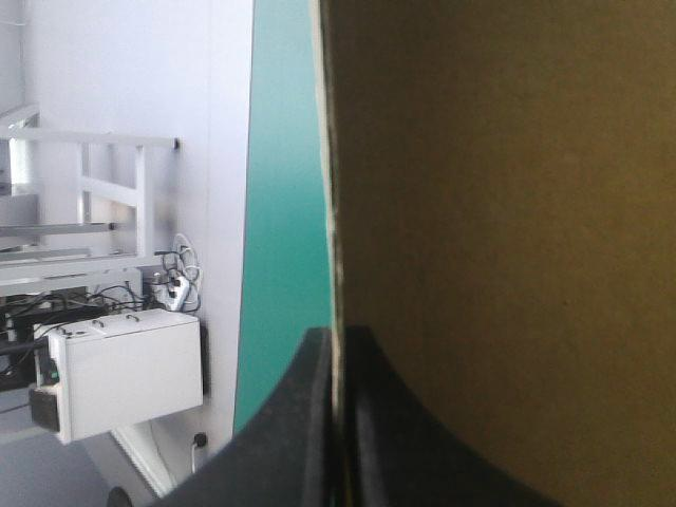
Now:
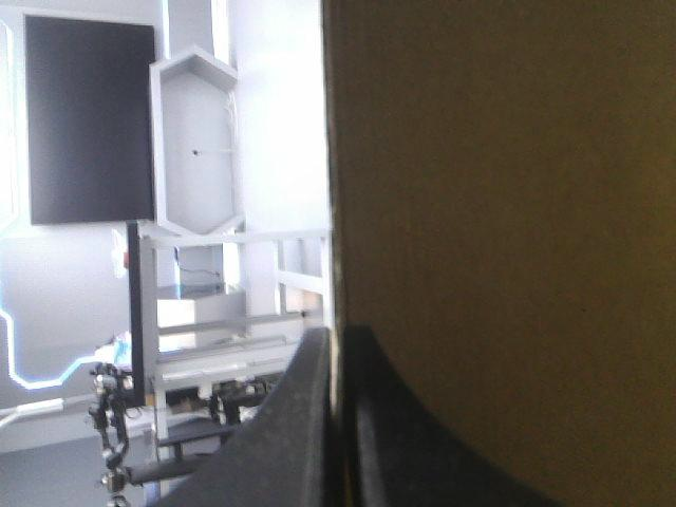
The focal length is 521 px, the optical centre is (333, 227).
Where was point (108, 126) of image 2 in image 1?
out of view
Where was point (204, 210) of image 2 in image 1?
out of view
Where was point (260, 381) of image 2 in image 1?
[58, 297]
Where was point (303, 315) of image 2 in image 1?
[112, 227]
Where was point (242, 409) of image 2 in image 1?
[38, 327]
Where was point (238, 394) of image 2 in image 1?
[30, 310]
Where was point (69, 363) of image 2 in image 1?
out of view
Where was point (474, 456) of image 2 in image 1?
on the gripper
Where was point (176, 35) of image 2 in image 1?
out of view
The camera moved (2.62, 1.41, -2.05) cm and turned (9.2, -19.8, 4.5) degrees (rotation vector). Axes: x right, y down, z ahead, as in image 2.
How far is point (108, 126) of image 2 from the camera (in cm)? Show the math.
Same point in image 1: out of view, so can't triangulate
Estimated depth ≈ 514.0 cm
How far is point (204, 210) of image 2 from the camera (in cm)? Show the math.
Same point in image 1: out of view, so can't triangulate
Estimated depth ≈ 540.0 cm
